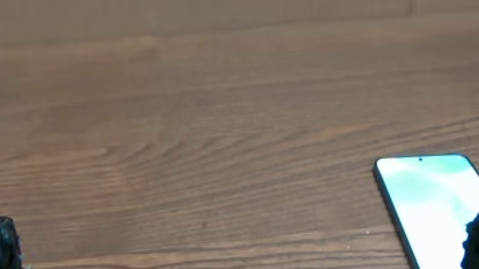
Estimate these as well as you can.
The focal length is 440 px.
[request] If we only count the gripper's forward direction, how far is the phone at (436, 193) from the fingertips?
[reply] 0.182 metres.
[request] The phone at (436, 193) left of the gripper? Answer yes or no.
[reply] no
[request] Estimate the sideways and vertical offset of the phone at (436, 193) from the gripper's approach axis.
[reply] Right by 0.150 metres, down by 0.137 metres.
